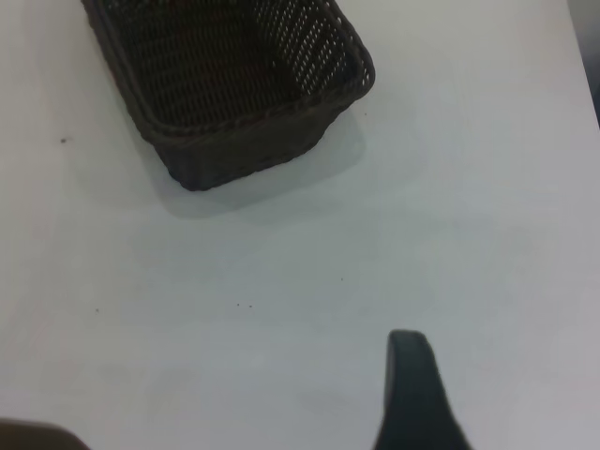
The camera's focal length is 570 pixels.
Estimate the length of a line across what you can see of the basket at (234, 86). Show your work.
Actual size ≈ 18.5 cm
Opposite edges: (122, 95), (364, 95)
Size in the image = 364 − 122 = 242 px
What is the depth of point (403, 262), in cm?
48.7
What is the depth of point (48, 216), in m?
0.484
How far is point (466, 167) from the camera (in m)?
0.544
